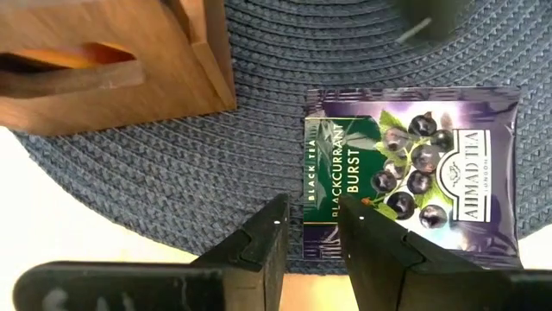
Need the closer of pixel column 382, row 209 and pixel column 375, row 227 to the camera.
pixel column 375, row 227
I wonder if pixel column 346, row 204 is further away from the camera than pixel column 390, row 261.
yes
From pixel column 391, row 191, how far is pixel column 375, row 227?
3.5 centimetres
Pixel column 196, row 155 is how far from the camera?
12.0 centimetres
